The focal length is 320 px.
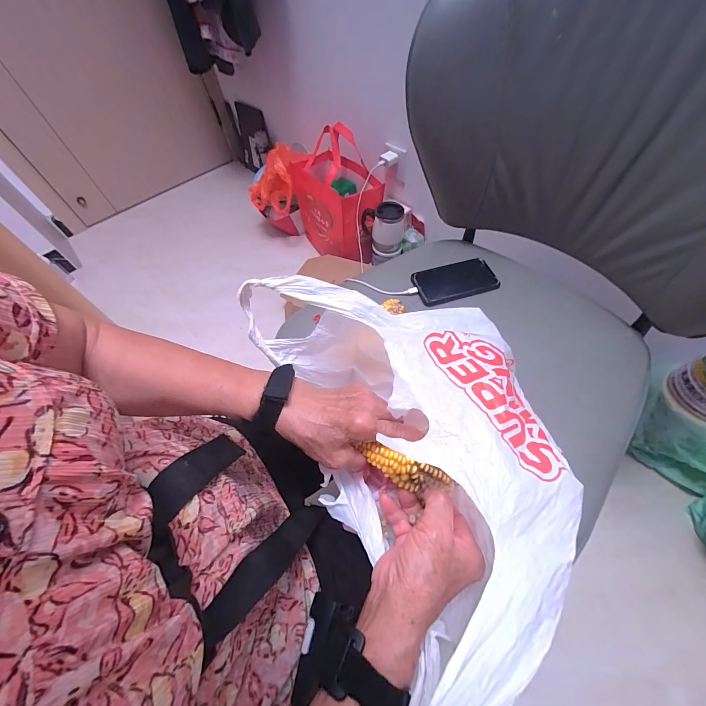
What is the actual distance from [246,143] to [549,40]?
5.117 ft

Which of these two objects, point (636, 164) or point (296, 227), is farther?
point (296, 227)

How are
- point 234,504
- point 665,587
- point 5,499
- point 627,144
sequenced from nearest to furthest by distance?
point 5,499 → point 234,504 → point 627,144 → point 665,587

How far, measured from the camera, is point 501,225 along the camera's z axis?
1.833 ft

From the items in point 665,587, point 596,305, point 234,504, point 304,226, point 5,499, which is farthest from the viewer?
point 304,226

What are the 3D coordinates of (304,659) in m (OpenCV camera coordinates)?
(-0.038, 0.241, 0.249)

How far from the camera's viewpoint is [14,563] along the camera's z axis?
0.419 ft

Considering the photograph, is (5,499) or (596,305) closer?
(5,499)

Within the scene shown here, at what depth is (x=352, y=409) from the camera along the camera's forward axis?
275 millimetres

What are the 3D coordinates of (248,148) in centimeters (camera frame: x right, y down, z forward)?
(-52.2, -101.7, 158.0)

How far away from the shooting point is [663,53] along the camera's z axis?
0.33m

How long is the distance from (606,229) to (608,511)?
621 millimetres

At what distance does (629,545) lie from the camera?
67.1cm

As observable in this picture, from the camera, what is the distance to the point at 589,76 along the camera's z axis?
37.7 centimetres

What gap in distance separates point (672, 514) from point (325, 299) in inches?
36.64

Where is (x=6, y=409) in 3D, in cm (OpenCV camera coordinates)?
(-15.6, 2.5, 14.3)

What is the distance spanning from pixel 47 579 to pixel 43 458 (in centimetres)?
5.2

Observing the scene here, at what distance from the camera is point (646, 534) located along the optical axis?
683 millimetres

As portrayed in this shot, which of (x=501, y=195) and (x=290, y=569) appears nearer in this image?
(x=290, y=569)

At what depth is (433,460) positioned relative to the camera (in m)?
0.24

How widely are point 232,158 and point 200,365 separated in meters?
1.79

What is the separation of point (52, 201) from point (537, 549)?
1.98 meters

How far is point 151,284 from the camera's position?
1.27 metres
